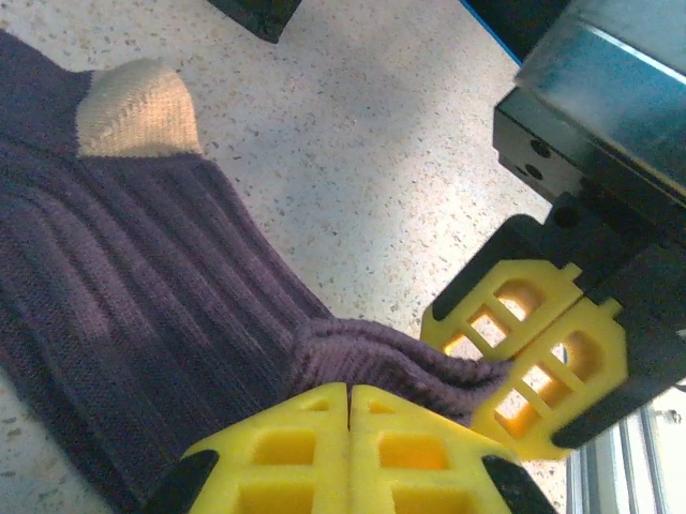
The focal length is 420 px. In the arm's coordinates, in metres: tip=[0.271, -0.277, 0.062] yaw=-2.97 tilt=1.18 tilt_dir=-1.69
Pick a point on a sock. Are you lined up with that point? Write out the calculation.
Sock: pixel (158, 326)
Spot straight below the gripper: (252, 446)
Offset right in the image ≈ -0.036 m
Offset up in the image ≈ 0.030 m
Image right, in the arm's axes = (cos(yaw), sin(yaw)) = (cos(-2.97), sin(-2.97)) = (-0.985, -0.171)
Image up, in the arm's axes = (-sin(yaw), cos(yaw)) = (0.171, -0.985)
Move = offset right · image right + offset up · image up = -0.036 · (-0.985, -0.171) + 0.030 · (0.171, -0.985) = (0.041, -0.023) m
Target = tip + move = (0.271, -0.277) + (0.041, -0.023) = (0.312, -0.300) m
Distance to move = √(0.041² + (-0.023)²) = 0.047 m
Lined up (within 0.02 m)? 0.047 ≥ 0.02, so no
